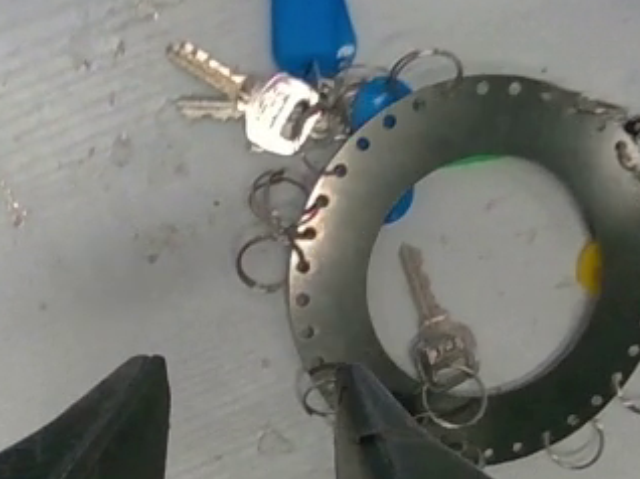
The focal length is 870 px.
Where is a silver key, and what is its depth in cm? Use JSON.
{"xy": [441, 347], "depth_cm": 31.0}
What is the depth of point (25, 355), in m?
0.285
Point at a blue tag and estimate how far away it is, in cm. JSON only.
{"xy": [310, 9], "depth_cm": 28.3}
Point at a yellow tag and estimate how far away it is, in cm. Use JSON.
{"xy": [588, 270], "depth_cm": 31.9}
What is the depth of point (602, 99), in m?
0.313
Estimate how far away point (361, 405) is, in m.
0.115
